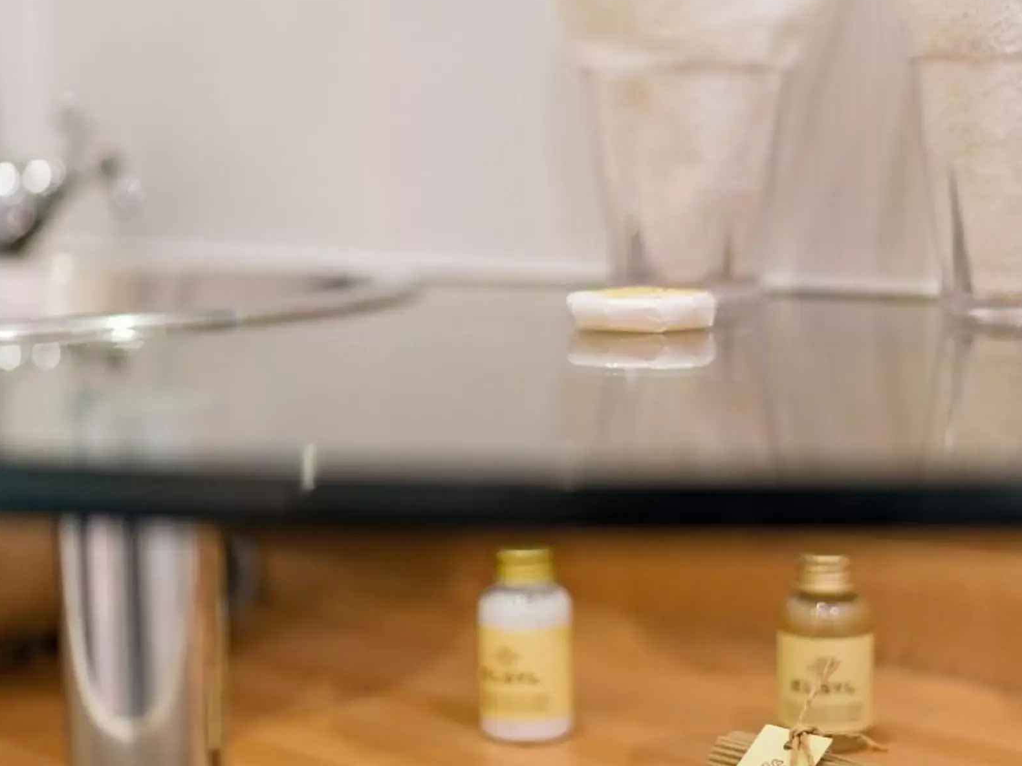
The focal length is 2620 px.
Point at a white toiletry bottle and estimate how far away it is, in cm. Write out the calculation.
Location: (524, 651)
Edges: (524, 550), (526, 740)
Span in pixels = sqrt((526 - 524)^2 + (740 - 550)^2) = 190 px
True span: about 6.8 cm
Distance from the camera = focal length * true span / span in pixels = 2620 * 6.8 / 190 = 93.8 cm
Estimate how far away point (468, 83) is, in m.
1.201
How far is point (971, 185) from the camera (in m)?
0.923
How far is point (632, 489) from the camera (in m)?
0.625
